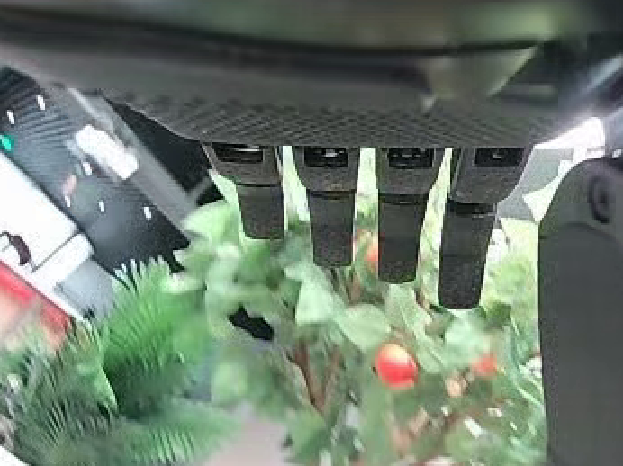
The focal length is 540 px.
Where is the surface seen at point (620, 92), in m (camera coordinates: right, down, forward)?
(0.034, -0.015, 0.061)

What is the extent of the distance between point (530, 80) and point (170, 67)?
3.7 cm

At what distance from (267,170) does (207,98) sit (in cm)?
8.9

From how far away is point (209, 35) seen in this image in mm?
58

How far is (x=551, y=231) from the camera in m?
0.085

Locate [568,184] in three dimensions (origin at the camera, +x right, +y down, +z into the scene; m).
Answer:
(0.037, -0.007, 0.079)

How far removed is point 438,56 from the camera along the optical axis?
0.056 m

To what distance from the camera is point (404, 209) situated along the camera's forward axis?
0.513 feet

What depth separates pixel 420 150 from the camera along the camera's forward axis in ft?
0.370

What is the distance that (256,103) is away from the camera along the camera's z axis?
7.0 centimetres

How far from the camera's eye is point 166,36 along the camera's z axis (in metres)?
0.058

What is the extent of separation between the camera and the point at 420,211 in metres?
0.159

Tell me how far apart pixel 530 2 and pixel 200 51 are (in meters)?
0.032

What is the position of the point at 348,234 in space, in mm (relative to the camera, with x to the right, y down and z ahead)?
(13, 1, 187)

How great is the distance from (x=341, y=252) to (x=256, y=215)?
0.034 meters

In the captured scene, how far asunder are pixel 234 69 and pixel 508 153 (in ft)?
0.198

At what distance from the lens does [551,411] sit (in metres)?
0.096
